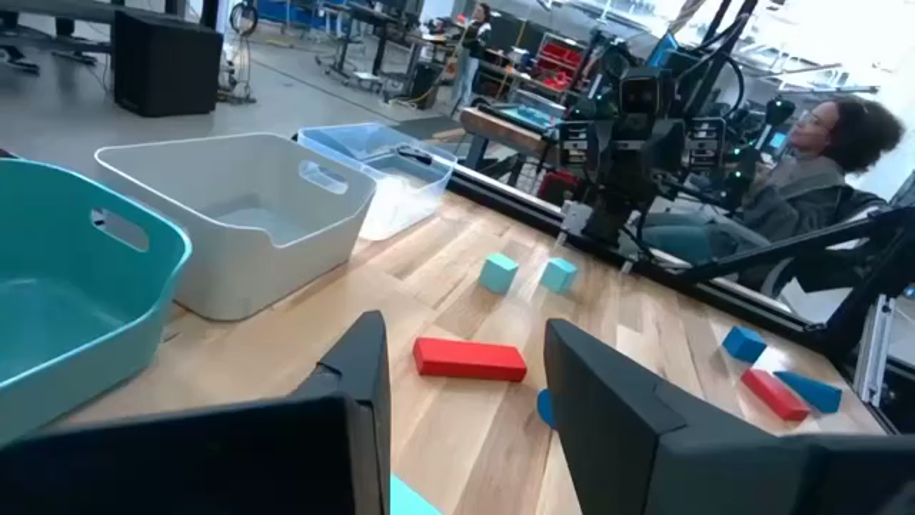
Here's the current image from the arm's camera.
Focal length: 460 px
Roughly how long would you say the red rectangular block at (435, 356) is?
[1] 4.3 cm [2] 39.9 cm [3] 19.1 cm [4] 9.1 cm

[4]

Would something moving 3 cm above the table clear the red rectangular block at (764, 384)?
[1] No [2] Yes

[2]

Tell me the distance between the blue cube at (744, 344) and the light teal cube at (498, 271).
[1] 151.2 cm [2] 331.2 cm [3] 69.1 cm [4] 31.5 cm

[4]

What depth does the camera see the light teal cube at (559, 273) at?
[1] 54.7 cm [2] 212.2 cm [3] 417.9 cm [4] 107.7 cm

[1]

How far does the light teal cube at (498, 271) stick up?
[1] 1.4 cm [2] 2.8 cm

[2]

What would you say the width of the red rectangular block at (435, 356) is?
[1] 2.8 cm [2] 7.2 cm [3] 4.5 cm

[1]

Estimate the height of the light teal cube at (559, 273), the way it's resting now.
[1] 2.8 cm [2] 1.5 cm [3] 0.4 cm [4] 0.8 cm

[1]

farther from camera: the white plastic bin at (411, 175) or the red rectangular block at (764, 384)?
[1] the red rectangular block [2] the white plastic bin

[2]

